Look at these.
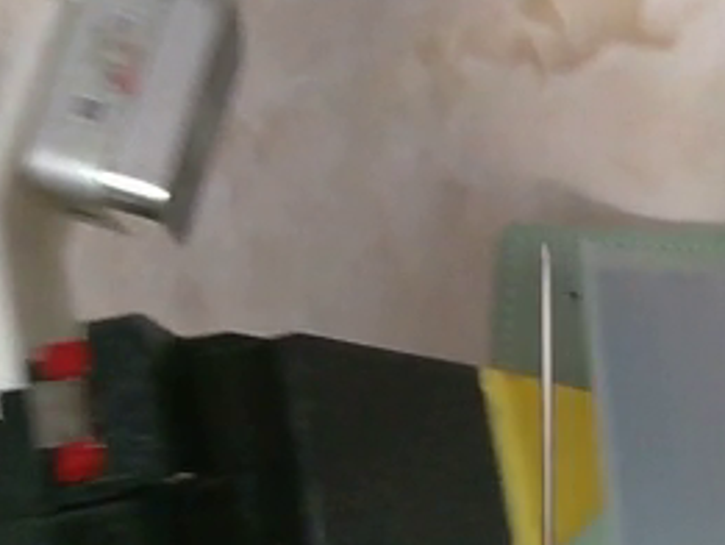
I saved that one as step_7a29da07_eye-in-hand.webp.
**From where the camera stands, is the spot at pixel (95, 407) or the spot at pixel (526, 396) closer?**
spot at pixel (95, 407)

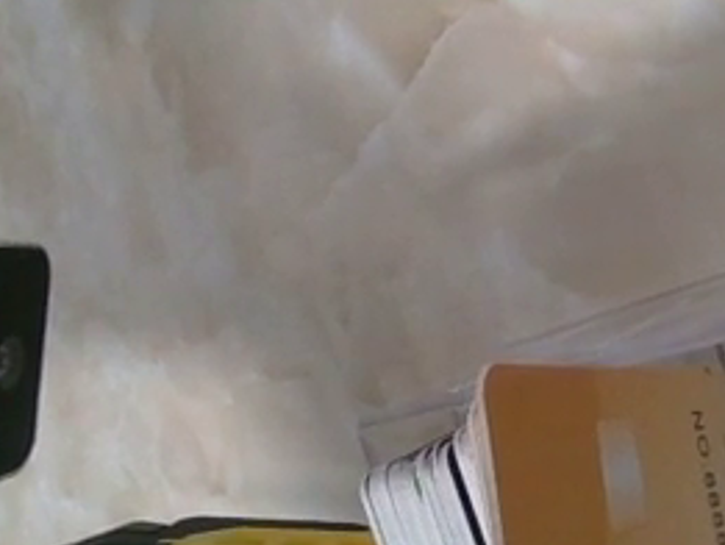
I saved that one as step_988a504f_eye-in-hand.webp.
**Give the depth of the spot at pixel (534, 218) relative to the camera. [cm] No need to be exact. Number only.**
20

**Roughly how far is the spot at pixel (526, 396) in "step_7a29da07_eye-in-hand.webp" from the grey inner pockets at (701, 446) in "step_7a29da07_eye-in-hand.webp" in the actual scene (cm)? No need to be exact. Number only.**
4

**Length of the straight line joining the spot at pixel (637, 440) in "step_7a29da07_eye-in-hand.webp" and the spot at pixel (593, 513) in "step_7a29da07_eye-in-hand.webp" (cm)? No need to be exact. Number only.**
2

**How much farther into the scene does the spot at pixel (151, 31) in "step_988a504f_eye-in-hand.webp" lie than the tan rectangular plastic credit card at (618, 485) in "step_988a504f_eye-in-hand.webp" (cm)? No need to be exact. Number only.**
18

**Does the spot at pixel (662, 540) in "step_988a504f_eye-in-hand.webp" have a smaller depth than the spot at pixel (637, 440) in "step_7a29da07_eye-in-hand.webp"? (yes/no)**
Yes

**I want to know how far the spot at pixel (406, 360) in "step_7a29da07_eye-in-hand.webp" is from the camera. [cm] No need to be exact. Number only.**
18

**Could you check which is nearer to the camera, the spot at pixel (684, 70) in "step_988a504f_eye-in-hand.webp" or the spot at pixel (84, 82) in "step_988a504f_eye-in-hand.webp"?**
spot at pixel (684, 70) in "step_988a504f_eye-in-hand.webp"

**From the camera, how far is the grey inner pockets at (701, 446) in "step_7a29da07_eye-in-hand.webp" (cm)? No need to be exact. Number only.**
20

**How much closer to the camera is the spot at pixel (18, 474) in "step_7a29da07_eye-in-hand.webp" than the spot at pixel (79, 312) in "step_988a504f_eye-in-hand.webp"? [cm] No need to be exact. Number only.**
21

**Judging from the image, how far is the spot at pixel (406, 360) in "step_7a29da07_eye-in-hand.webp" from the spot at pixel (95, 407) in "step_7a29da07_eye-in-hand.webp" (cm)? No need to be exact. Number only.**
5

